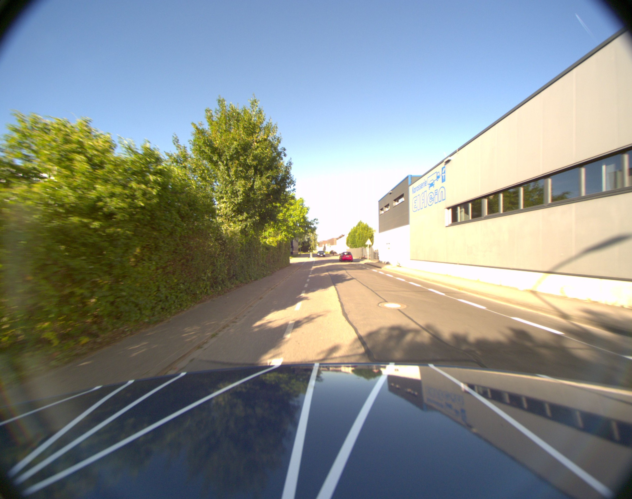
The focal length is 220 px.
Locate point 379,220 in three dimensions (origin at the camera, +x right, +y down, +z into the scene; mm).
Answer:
(8293, -4168, 29767)

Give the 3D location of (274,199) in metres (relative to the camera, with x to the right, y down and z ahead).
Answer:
(-2.11, -2.59, 10.91)

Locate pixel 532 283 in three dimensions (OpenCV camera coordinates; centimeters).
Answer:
(802, 118, 828)

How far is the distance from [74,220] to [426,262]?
58.4 feet

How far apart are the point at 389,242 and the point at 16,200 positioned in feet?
84.4

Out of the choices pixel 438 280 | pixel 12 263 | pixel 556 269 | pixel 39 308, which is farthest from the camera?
pixel 438 280

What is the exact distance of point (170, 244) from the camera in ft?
17.9

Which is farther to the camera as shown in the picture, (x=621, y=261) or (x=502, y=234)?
(x=502, y=234)

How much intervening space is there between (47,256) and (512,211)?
2699 centimetres

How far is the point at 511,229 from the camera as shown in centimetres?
917

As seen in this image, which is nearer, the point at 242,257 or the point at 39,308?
the point at 39,308

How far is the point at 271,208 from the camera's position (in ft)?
40.0

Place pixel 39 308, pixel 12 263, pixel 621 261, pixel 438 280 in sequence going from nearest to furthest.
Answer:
pixel 12 263, pixel 39 308, pixel 621 261, pixel 438 280

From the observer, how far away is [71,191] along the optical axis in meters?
3.96

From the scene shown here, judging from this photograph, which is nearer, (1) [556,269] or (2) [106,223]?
(2) [106,223]

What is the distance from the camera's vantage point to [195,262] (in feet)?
21.9

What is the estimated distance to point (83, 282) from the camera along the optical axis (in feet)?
11.8

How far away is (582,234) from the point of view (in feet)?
21.9

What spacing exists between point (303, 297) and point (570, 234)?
8895mm

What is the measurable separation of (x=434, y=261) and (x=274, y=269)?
1204cm

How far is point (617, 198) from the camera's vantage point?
5.98m

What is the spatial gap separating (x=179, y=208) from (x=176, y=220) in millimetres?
315

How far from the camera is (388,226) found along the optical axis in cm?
2558
